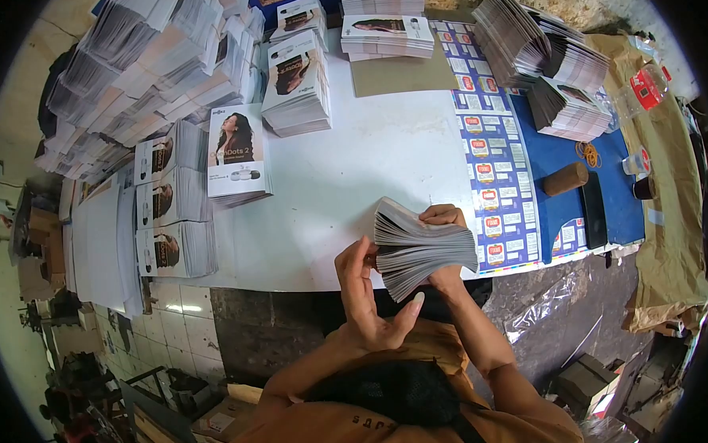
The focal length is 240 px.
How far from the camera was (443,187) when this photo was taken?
0.395 metres

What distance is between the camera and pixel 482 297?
53.6cm

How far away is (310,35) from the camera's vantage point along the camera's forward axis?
1.132 feet

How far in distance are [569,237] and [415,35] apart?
49.8cm

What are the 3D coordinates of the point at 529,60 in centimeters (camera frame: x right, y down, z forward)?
(35.1, -32.0, 30.7)

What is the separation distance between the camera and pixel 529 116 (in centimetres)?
37.9

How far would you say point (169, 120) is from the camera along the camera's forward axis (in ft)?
1.165

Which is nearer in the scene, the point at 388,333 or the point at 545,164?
the point at 388,333

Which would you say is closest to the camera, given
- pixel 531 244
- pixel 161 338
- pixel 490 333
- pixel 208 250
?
pixel 490 333

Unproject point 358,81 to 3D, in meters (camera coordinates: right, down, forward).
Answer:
(0.010, -0.274, 0.421)

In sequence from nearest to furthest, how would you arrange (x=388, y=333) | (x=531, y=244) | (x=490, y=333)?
(x=388, y=333)
(x=490, y=333)
(x=531, y=244)

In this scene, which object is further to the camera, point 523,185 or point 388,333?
point 523,185

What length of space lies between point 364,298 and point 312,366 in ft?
0.579

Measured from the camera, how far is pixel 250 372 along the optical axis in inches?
46.25

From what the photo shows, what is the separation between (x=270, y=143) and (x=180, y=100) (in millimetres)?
202

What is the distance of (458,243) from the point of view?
0.220 metres

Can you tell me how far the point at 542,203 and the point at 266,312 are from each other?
4.274 feet

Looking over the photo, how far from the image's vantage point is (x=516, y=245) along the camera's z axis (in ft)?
1.208

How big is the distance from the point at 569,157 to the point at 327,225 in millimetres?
539

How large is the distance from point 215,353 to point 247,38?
64.93 inches

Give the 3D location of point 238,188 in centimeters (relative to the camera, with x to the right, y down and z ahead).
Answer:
(-18.4, -5.4, 35.6)

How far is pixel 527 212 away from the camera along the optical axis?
0.371 m

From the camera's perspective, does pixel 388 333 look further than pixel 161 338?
No
